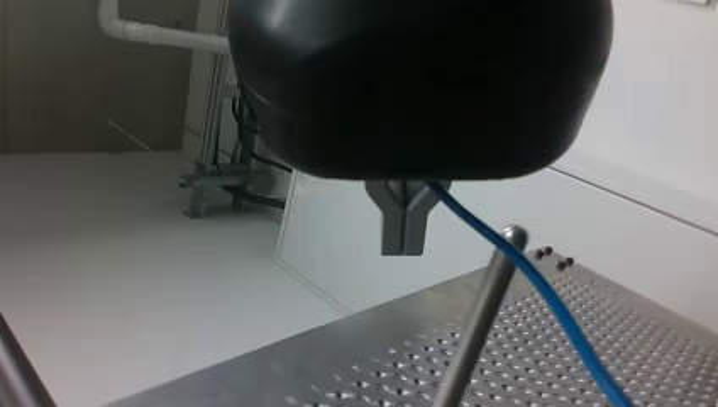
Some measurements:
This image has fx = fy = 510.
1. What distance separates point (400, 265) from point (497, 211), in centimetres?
35 cm
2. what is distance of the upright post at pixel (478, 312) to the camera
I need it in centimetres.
24 cm
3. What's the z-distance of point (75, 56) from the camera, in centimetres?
210 cm
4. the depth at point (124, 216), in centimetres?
187 cm
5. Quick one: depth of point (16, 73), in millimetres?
1981 mm
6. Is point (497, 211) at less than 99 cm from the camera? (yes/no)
No
